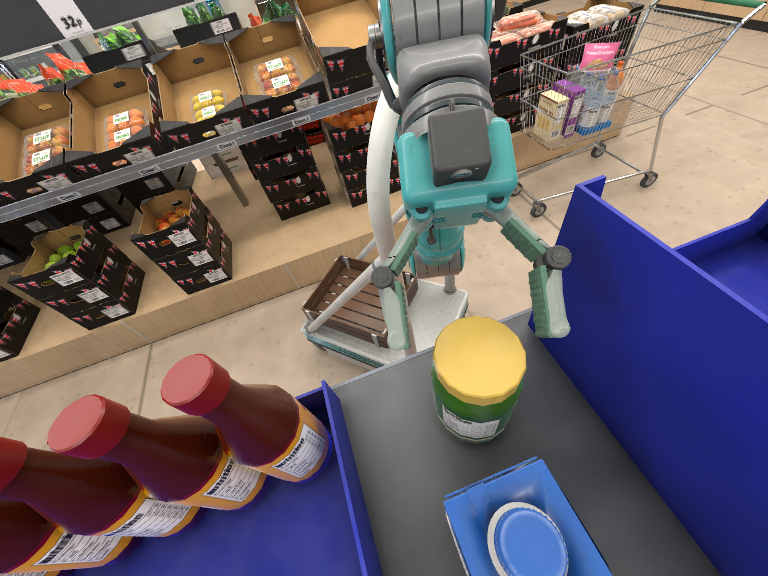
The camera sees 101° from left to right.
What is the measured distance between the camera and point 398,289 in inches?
8.02

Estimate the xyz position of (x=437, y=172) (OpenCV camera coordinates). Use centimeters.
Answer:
(3.0, -6.4, 17.6)

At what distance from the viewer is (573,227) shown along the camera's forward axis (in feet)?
0.716

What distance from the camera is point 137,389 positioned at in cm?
203.8

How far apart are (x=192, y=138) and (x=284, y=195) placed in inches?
29.55

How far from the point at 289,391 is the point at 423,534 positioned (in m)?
1.762

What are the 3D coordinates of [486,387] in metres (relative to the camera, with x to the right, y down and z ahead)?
(0.062, 0.061, 0.193)

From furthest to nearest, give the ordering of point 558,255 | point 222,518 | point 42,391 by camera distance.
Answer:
point 42,391 > point 222,518 > point 558,255

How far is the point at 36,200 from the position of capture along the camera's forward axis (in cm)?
156.0

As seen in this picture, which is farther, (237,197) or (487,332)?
(237,197)

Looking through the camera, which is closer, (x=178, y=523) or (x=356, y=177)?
(x=178, y=523)

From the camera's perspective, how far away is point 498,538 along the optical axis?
13.0cm

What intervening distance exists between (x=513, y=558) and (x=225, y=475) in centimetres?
18.9

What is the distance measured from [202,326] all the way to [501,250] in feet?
7.217

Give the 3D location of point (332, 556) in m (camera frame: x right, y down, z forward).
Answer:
(-0.039, 0.203, 0.240)

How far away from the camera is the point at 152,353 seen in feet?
7.219

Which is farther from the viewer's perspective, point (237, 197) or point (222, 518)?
point (237, 197)

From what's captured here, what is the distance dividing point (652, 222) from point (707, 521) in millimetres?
2626

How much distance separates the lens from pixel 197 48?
175.4 centimetres

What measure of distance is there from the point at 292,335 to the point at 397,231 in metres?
1.009

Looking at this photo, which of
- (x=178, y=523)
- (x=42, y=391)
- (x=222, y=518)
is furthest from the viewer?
(x=42, y=391)

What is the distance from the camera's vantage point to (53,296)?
1.802m

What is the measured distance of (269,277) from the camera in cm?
216.8
